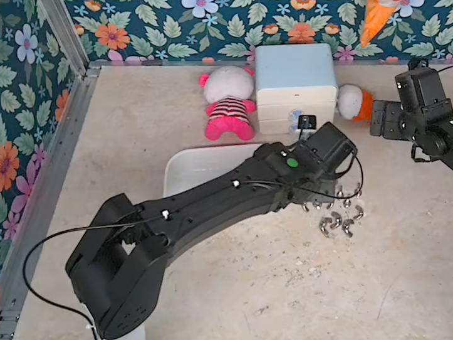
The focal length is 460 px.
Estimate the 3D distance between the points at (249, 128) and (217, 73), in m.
0.174
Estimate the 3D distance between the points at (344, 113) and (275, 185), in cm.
52.9
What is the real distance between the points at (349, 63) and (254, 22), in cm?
28.8
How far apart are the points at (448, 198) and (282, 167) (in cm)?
53.1
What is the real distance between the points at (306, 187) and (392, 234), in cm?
39.7
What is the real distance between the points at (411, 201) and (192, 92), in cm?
58.8
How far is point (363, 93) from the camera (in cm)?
110.6
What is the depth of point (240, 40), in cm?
121.2
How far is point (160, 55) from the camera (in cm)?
124.9
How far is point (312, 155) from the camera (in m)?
0.658
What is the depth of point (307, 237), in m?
0.927
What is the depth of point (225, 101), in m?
1.062
